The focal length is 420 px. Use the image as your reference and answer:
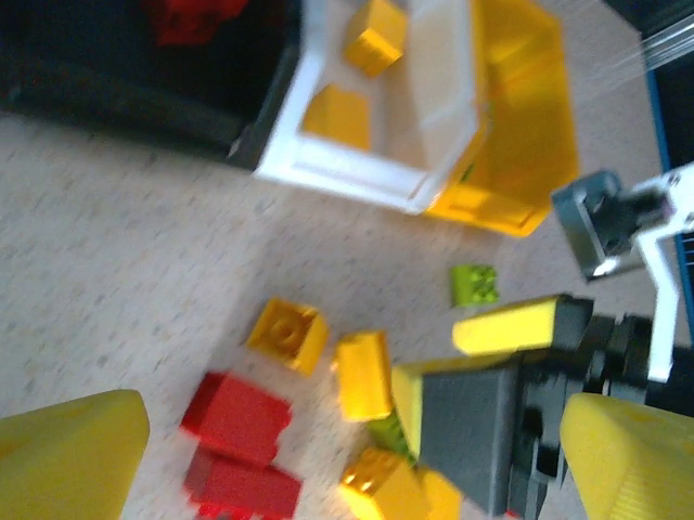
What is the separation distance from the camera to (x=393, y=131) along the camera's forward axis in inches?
12.35

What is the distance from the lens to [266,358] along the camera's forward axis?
24.0 centimetres

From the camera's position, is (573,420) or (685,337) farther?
(685,337)

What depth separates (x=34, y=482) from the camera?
6.3 centimetres

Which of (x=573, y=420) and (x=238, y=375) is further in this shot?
(x=238, y=375)

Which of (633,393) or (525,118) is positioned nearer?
(633,393)

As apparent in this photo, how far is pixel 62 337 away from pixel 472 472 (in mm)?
184

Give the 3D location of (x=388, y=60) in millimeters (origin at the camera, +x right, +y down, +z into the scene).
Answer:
(30, -143, 300)

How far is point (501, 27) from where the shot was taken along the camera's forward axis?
0.35 metres

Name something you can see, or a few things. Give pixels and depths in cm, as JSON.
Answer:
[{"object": "containers", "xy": [347, 179], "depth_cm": 25.2}]

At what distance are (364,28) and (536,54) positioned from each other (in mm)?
167

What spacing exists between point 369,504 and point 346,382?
0.07 metres

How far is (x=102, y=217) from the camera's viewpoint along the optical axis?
0.21m

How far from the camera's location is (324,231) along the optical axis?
27.8 cm

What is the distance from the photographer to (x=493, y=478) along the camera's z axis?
0.498 ft

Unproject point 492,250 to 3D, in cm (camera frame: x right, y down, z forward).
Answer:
(12.9, -0.8, 37.3)

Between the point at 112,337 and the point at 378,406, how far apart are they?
0.14 metres

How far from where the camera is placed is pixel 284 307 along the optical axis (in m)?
0.24
